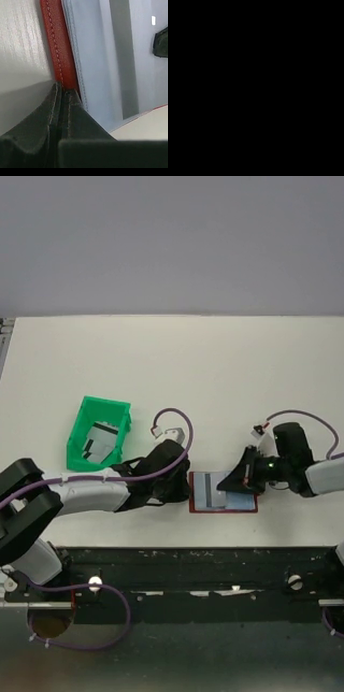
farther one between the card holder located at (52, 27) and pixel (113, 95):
pixel (113, 95)
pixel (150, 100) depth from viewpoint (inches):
7.2
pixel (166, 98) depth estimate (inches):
7.5
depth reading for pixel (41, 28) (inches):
5.2
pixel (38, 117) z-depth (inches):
3.9
